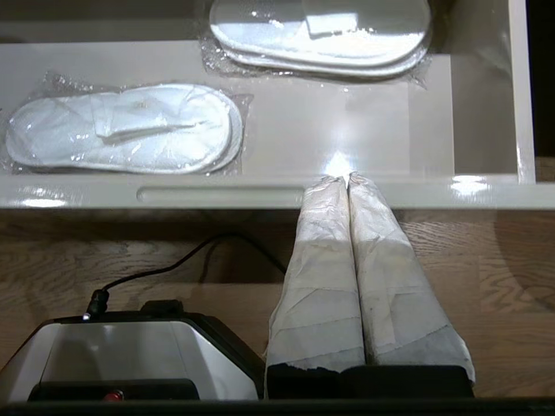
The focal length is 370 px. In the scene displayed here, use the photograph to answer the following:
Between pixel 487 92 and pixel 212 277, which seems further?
pixel 212 277

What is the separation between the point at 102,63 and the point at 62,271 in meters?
0.592

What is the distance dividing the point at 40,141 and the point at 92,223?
49.0cm

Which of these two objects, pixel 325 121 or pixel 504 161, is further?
pixel 325 121

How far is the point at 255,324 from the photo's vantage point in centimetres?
85.0

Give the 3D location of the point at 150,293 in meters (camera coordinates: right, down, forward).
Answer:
(-0.285, 0.196, 0.882)

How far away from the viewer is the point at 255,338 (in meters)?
0.849

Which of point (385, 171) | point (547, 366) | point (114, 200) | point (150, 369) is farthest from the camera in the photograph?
point (547, 366)

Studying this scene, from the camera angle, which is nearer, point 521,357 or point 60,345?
point 60,345

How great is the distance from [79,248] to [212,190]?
0.744 meters

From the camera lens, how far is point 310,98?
0.468 meters

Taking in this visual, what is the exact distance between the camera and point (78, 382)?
2.082 feet

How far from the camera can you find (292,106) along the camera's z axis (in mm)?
470

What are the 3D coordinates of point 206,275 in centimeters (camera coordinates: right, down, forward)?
(-15.8, 15.4, 87.0)

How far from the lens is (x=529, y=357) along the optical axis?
780 mm

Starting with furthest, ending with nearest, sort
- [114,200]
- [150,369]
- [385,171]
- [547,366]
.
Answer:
[547,366], [150,369], [385,171], [114,200]

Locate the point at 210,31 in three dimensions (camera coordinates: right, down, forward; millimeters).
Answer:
(-82, -221, 479)

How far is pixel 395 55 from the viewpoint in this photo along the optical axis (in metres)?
0.433

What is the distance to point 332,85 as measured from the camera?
1.529ft

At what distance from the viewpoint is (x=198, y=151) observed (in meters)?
0.444

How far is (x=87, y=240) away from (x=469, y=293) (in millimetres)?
884

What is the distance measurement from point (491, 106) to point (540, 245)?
62.2 centimetres

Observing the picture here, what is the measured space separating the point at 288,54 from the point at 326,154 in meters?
0.129
